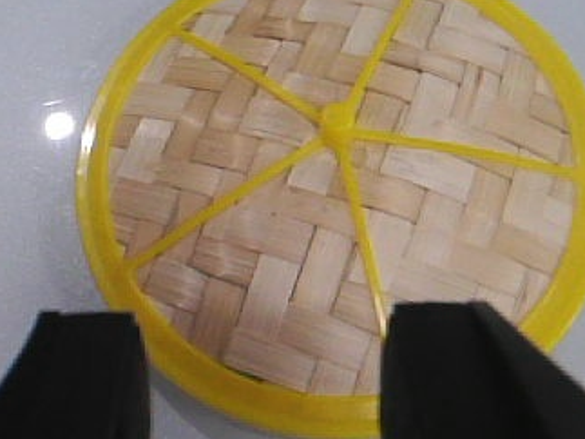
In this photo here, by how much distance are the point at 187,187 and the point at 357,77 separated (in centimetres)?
8.4

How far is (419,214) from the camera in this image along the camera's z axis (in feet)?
1.143

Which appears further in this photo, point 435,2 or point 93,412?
point 435,2

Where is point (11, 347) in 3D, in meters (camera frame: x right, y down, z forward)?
(-0.114, 0.051, 0.364)

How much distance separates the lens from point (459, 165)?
1.171ft

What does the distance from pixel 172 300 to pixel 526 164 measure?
15.1cm

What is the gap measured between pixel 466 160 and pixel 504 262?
0.042m

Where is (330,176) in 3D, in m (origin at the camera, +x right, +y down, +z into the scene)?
(0.015, -0.017, 0.351)

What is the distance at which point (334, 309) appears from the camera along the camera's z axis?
0.340m

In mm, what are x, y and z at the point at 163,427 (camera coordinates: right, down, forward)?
(-50, 79, 351)

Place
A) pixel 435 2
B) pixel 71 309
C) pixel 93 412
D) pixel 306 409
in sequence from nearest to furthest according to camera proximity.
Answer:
pixel 93 412 < pixel 306 409 < pixel 71 309 < pixel 435 2

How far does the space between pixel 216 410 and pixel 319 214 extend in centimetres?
8.5

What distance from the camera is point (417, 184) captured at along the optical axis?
351 millimetres

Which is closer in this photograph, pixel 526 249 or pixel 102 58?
pixel 526 249

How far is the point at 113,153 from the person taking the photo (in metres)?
0.374

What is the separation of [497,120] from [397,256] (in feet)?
0.245

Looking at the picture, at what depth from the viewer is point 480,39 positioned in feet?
1.273

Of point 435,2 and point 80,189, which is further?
point 435,2

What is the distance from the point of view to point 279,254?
34.5cm

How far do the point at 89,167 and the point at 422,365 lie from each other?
29.3 centimetres

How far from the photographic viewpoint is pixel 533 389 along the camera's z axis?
0.091 meters

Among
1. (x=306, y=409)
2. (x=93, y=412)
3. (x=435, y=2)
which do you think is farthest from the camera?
(x=435, y=2)

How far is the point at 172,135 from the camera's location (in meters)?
0.371
